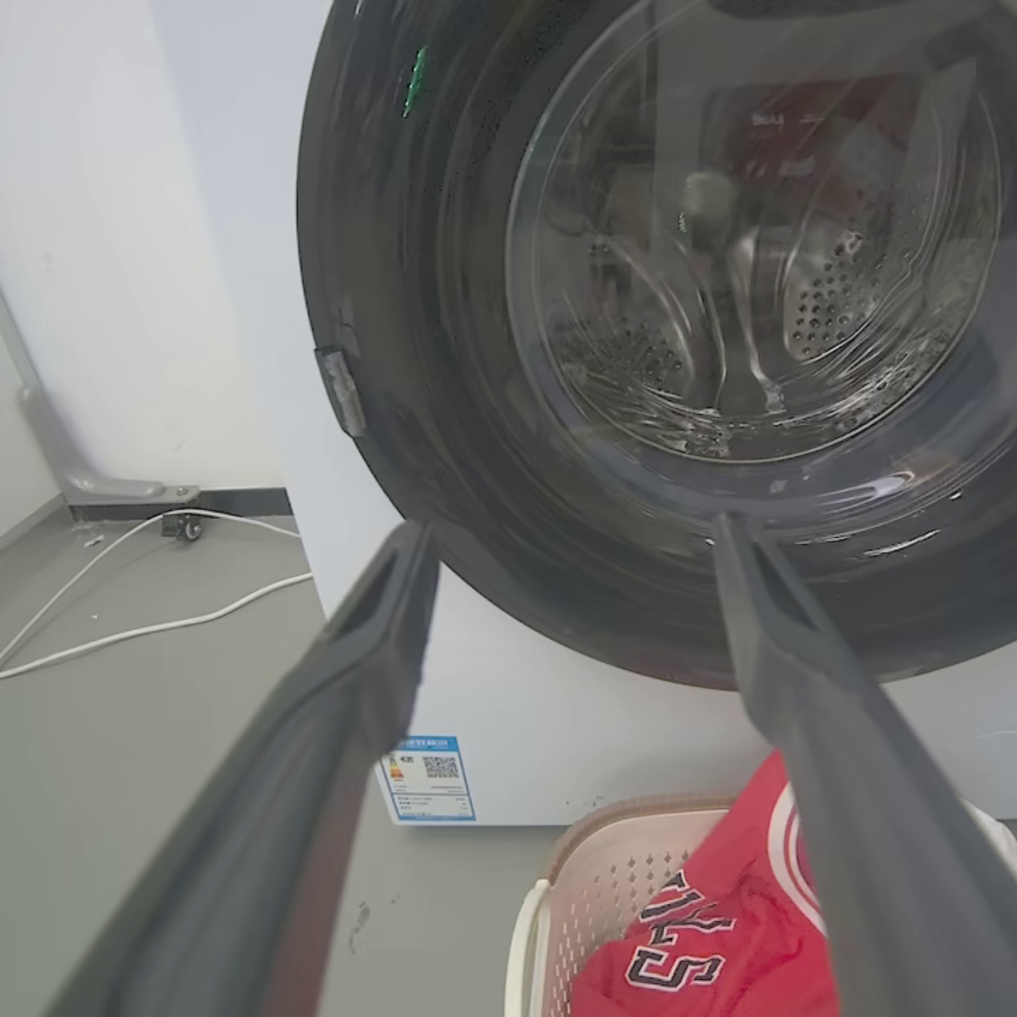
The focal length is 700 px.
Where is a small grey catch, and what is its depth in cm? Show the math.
Pixel: (341, 393)
Edges: (328, 346), (357, 439)
Apparent size = √((357 - 328)² + (439 - 346)²) = 97 px
Physical size ≈ 5.0 cm
Distance from the camera = focal length × physical size / apparent size = 700 × 5.0 / 97 = 36.1 cm
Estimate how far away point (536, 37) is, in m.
0.302
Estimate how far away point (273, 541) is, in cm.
109.4
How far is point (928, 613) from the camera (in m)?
0.409
